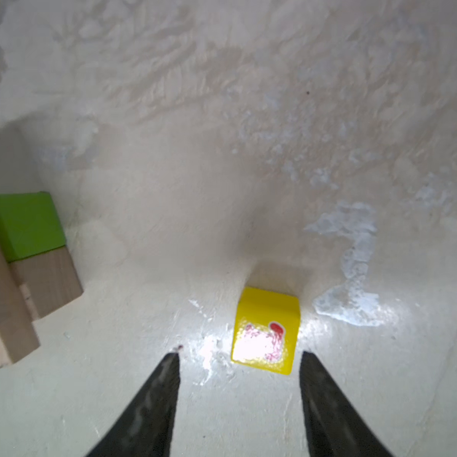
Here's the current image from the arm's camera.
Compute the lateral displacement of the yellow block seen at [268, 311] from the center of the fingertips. Right 1.4 cm
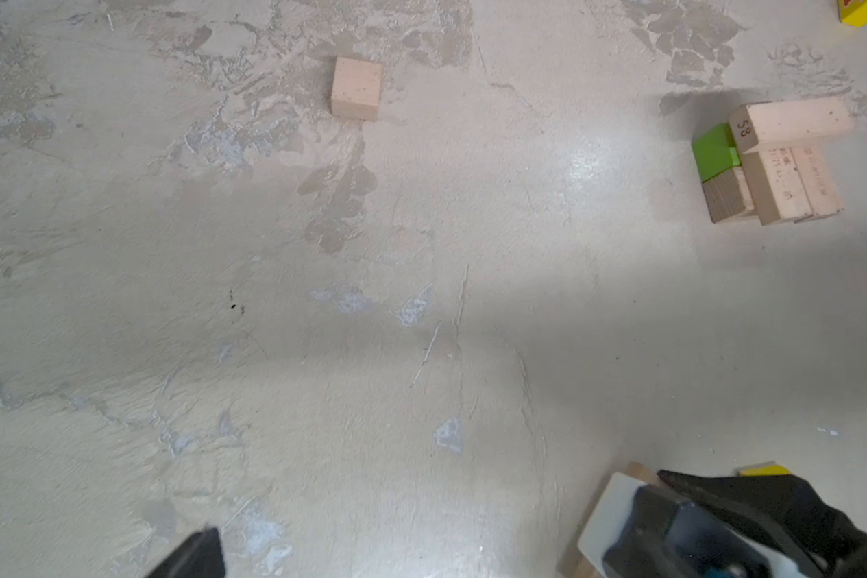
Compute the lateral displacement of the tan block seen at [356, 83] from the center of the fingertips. Left 3.9 cm
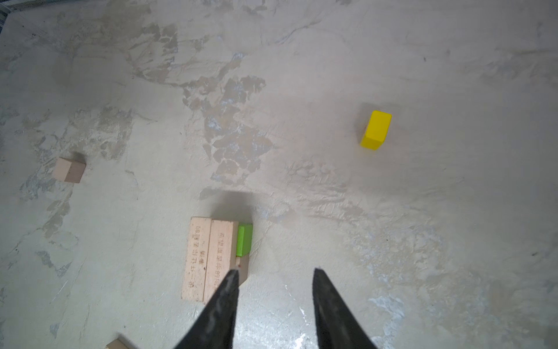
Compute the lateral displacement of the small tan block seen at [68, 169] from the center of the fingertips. Left 30.4 cm
